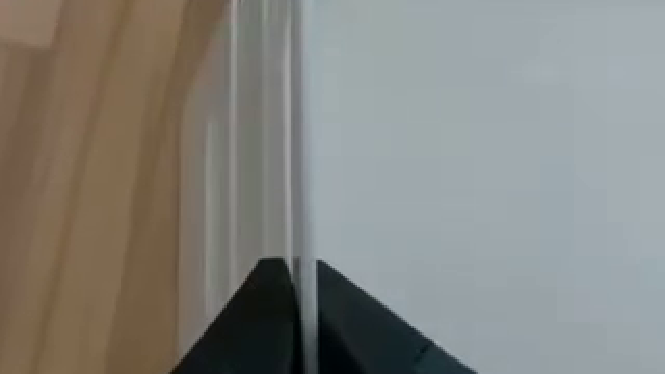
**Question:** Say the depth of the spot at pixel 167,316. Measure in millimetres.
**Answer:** 371 millimetres.

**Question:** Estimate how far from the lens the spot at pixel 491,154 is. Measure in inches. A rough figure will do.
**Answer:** 8 inches.

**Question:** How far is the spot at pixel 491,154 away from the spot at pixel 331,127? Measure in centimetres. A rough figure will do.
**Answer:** 5 centimetres.

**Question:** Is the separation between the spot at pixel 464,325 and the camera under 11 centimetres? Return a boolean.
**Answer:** False

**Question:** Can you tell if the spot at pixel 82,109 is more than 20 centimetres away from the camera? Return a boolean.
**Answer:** True

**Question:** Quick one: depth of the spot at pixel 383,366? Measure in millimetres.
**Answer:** 72 millimetres.

